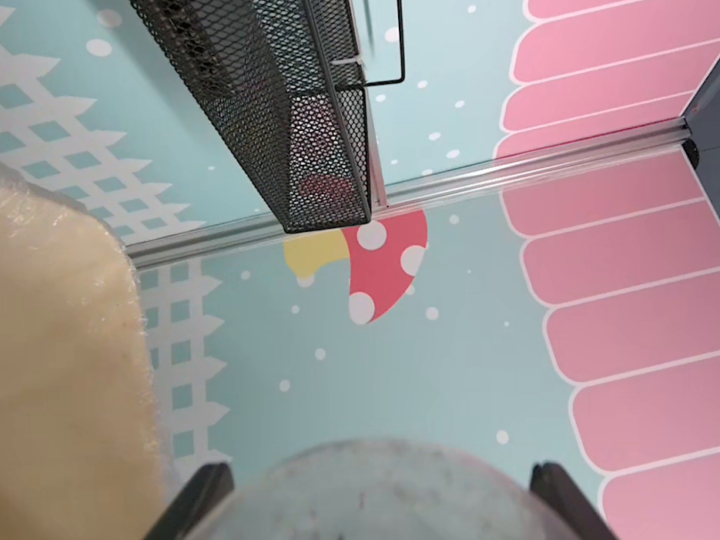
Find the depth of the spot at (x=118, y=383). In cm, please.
31.5
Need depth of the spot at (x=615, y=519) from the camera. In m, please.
0.669
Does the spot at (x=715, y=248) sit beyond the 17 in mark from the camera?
yep
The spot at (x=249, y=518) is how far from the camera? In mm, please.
84
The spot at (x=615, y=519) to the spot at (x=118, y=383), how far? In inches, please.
24.4
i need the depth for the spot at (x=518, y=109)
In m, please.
0.701
